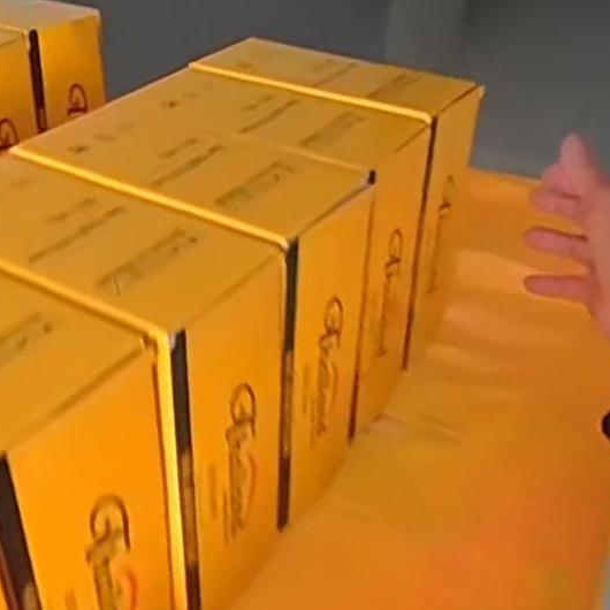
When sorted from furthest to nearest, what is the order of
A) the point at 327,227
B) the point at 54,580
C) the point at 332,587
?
the point at 332,587
the point at 327,227
the point at 54,580

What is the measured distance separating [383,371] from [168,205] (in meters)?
0.222

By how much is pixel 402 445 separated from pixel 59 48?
415 mm

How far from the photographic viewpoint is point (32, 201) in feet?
1.304

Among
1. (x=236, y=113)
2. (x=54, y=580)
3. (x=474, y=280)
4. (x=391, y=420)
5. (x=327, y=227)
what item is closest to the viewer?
(x=54, y=580)

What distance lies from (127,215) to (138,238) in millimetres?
22

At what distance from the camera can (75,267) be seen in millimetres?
349

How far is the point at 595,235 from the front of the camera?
48.0 cm

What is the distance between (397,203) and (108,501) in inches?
9.78

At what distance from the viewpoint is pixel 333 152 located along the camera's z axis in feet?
1.493

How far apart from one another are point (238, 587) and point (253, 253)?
0.191 meters

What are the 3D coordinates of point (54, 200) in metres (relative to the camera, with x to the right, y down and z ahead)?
(-0.120, -0.050, 0.398)

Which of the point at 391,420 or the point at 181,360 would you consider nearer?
the point at 181,360

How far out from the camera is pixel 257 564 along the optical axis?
461 mm

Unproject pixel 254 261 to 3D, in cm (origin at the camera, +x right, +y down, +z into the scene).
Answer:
(-2.2, -1.9, 36.8)

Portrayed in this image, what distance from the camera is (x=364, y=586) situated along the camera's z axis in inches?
17.74

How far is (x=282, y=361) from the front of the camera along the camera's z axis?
0.408m

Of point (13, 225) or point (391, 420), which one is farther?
point (391, 420)

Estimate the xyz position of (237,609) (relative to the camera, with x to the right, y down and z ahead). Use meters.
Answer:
(-0.035, 0.158, 0.442)

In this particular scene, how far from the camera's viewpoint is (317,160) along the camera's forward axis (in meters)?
0.440

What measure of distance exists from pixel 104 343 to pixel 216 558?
19.7 cm

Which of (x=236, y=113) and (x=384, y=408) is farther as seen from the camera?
(x=384, y=408)

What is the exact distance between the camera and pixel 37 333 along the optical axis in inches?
12.31
